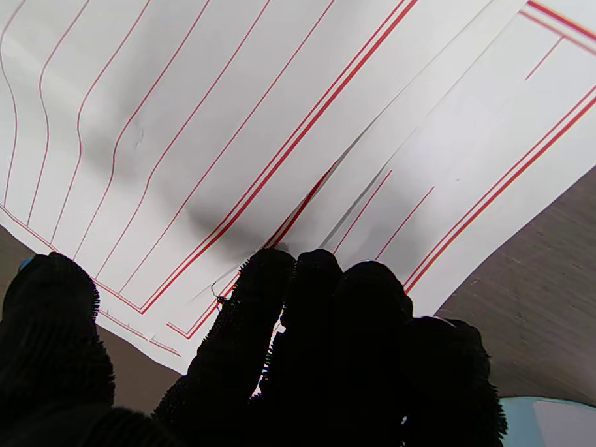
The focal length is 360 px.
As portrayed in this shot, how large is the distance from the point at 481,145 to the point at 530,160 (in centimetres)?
1.6

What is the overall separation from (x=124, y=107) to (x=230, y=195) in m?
0.056

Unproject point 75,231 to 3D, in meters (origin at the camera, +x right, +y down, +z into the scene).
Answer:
(-0.122, 0.004, 0.183)

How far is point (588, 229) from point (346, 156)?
0.085 meters

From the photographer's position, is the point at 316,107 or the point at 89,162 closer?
the point at 316,107

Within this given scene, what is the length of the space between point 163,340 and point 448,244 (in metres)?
0.170

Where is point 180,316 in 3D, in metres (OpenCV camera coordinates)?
(-0.068, 0.054, 0.198)

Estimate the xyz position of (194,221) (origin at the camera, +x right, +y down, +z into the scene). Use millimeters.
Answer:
(-49, -1, 163)

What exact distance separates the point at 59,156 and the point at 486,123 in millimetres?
178

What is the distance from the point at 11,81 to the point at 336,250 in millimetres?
161

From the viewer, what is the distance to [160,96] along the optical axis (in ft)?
0.448

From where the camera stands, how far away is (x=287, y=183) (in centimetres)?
14.5

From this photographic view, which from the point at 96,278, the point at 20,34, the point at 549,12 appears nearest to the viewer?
the point at 549,12

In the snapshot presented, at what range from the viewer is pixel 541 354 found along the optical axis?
0.162 meters

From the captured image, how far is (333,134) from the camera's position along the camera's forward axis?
132mm

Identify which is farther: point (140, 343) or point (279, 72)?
point (140, 343)

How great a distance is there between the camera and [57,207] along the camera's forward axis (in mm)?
177

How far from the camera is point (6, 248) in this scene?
0.679ft

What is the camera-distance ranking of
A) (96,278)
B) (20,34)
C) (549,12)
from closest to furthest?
1. (549,12)
2. (20,34)
3. (96,278)

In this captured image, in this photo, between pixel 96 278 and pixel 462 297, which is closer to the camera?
pixel 462 297

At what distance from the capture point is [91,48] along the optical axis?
0.432 feet

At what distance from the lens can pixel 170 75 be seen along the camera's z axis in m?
0.132

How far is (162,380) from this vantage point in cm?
23.8
